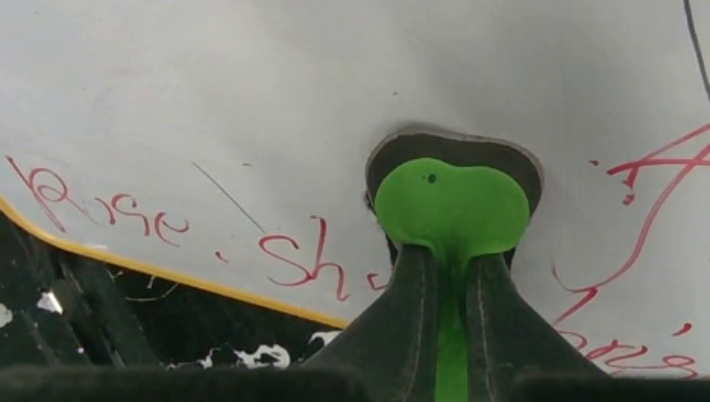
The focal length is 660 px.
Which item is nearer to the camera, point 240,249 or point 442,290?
point 442,290

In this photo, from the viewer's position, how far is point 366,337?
0.09 metres

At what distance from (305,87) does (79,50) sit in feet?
0.19

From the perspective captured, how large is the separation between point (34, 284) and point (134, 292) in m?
0.05

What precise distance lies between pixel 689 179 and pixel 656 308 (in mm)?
48

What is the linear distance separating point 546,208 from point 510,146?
0.02m

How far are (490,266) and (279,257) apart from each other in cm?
10.4

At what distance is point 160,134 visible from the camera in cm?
18.4

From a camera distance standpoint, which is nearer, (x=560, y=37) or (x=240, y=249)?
(x=560, y=37)

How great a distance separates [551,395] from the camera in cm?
3.4

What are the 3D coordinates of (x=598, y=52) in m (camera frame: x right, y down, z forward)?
(0.044, -0.027, 0.112)

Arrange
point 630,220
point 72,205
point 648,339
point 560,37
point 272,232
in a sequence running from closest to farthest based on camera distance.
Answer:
point 560,37
point 630,220
point 648,339
point 272,232
point 72,205

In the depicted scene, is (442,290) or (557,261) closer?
(442,290)

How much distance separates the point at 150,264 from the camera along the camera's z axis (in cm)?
24.9

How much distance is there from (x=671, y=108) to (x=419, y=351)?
2.71 inches

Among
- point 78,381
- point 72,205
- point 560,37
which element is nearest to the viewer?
point 78,381

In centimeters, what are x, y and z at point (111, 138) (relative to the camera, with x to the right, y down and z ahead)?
(-6.6, -1.8, 19.5)

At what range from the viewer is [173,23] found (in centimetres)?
14.8

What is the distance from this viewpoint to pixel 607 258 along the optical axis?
0.15 metres

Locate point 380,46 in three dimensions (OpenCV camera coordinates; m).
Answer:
(0.005, -0.031, 0.129)

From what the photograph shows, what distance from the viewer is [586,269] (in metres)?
0.16

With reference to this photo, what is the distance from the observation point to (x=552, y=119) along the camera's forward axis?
0.13m

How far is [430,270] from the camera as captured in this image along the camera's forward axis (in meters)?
0.12
